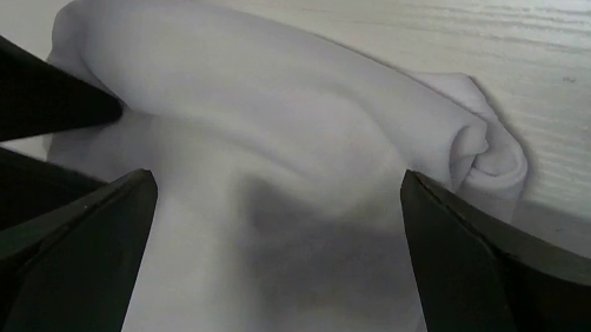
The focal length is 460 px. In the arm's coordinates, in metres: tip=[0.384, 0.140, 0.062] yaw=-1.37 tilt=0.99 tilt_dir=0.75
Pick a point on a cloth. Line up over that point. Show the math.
Cloth: pixel (277, 137)
Spot straight below the gripper: (335, 169)
Offset right in the image ≈ -0.029 m
Offset up in the image ≈ 0.010 m
Image right, in the arm's axes = (cos(yaw), sin(yaw)) = (cos(-1.37), sin(-1.37)) = (0.199, -0.980)
Image up, in the arm's axes = (-sin(yaw), cos(yaw)) = (0.980, 0.199)
Move = offset right × image right + offset up × image up = -0.029 × (0.199, -0.980) + 0.010 × (0.980, 0.199) = (0.004, 0.030) m
Target = tip + move = (0.384, 0.140) + (0.004, 0.030) = (0.388, 0.170) m
Distance to move = √(0.004² + 0.030²) = 0.030 m
Lined up before moving (within 0.02 m)? 0.030 ≥ 0.02, so no
